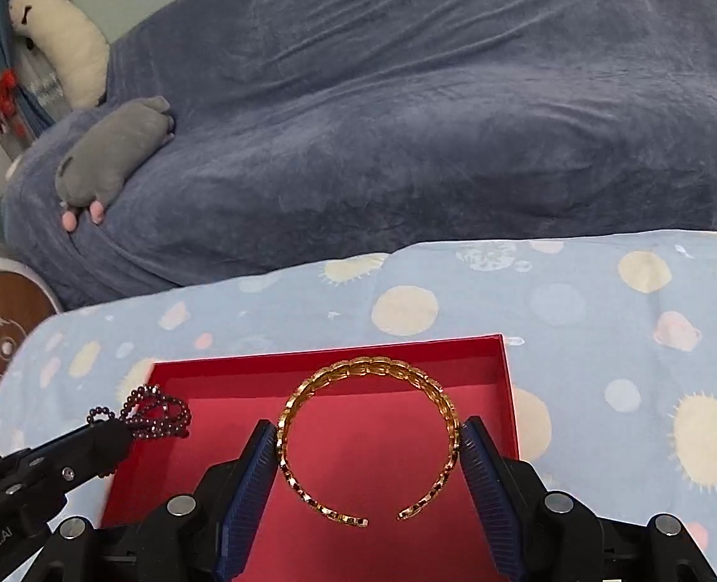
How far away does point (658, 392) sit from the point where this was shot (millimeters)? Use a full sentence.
Point (658, 392) has a depth from the camera of 188 millimeters.

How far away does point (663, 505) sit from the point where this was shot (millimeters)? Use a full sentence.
Point (663, 505) has a depth from the camera of 141 millimeters.

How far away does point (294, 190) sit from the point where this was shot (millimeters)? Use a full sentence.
Point (294, 190) has a depth from the camera of 734 millimeters.

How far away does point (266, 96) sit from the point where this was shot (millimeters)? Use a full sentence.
Point (266, 96) has a depth from the camera of 999 millimeters.

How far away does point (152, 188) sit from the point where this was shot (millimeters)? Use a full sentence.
Point (152, 188) has a depth from the camera of 838 millimeters.

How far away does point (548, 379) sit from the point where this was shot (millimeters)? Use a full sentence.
Point (548, 379) has a depth from the camera of 221 millimeters.

